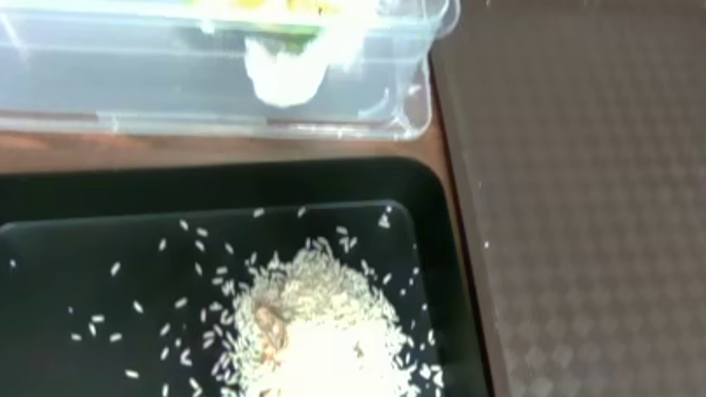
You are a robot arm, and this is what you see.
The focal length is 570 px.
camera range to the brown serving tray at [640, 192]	393 millimeters
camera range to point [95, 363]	295 millimeters
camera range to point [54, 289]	310 millimeters
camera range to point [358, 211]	357 millimeters
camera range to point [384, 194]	357 millimeters
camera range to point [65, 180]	307 millimeters
